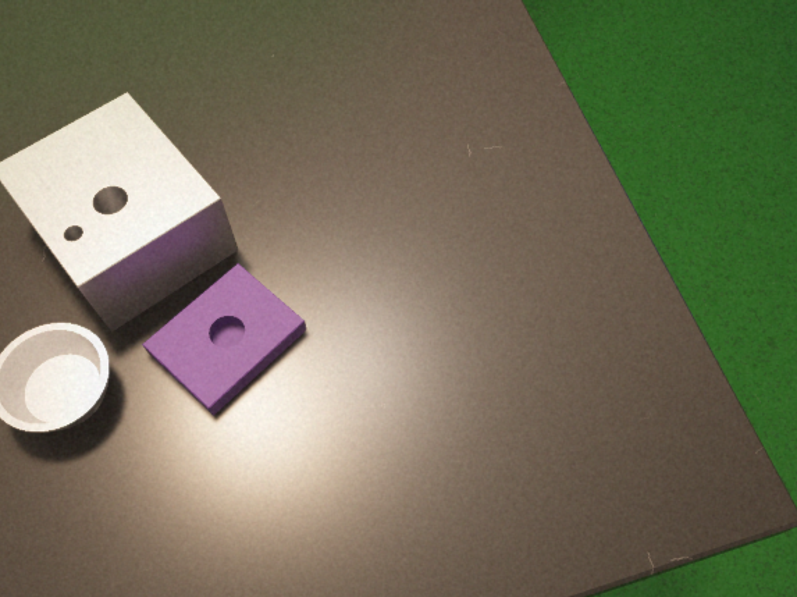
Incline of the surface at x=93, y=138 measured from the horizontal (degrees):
0°
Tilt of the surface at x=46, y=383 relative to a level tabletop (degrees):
0°
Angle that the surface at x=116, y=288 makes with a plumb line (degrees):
0°
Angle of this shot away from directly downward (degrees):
29°
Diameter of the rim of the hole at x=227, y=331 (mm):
18 mm
